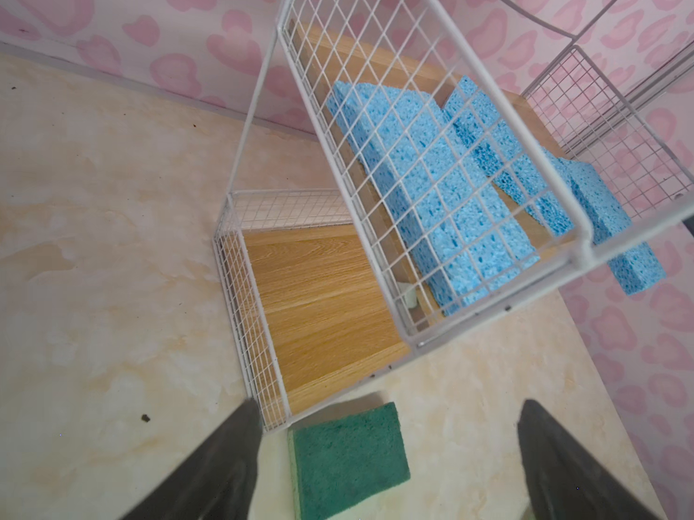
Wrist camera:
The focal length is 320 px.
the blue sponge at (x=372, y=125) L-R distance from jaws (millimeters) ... left: 9
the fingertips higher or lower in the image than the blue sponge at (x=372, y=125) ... lower
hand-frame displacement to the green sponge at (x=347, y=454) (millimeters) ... left: 40, down: 220, forward: 118
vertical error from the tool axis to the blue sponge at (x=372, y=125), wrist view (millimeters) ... up: 63
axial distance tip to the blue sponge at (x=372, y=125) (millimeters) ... 97
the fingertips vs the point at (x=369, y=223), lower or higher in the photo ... lower
